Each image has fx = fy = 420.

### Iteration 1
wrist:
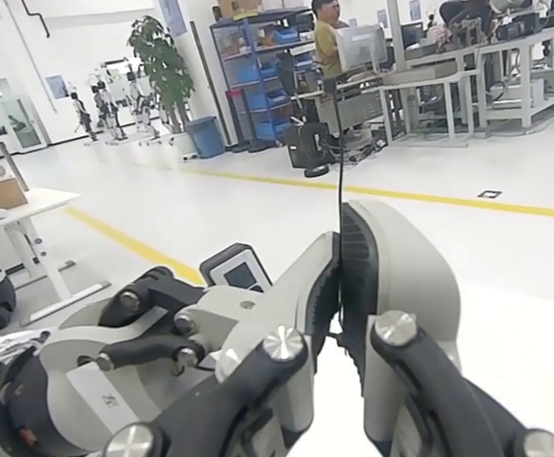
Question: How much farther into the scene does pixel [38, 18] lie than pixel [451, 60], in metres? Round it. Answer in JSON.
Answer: {"estimate_m": 3.2}

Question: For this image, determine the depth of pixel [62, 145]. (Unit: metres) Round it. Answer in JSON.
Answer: {"estimate_m": 7.4}


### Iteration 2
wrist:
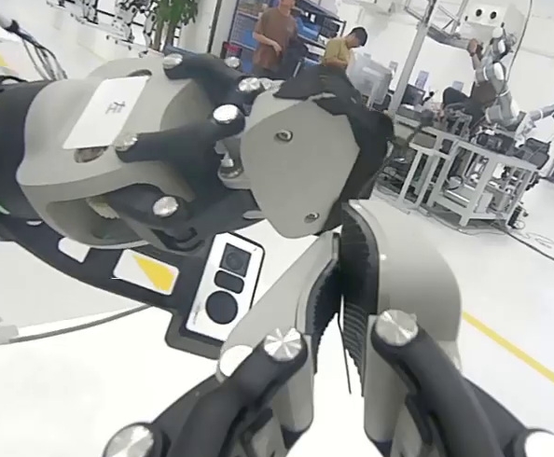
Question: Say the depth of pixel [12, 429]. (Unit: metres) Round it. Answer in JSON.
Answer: {"estimate_m": 0.4}

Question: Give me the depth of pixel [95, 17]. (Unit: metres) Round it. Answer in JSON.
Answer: {"estimate_m": 6.7}

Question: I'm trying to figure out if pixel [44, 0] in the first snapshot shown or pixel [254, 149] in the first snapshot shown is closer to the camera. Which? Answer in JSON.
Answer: {"estimate": "pixel [254, 149] in the first snapshot shown"}

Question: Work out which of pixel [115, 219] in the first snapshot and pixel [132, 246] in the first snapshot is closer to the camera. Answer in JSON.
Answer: {"estimate": "pixel [132, 246] in the first snapshot"}

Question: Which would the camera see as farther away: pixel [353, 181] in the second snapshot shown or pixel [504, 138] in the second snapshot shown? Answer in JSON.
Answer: {"estimate": "pixel [504, 138] in the second snapshot shown"}

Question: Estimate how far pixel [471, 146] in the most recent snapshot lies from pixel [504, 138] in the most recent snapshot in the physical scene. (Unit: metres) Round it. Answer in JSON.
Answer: {"estimate_m": 0.5}

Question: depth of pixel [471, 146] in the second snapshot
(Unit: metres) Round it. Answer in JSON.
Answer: {"estimate_m": 3.7}

